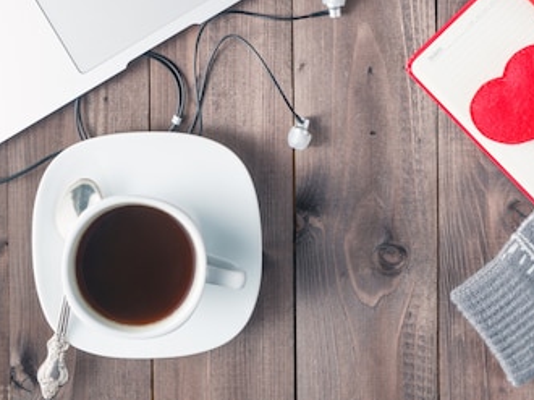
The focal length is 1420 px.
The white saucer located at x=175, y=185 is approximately 16cm in width.
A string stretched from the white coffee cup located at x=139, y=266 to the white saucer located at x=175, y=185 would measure 6cm.
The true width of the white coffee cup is 8cm.
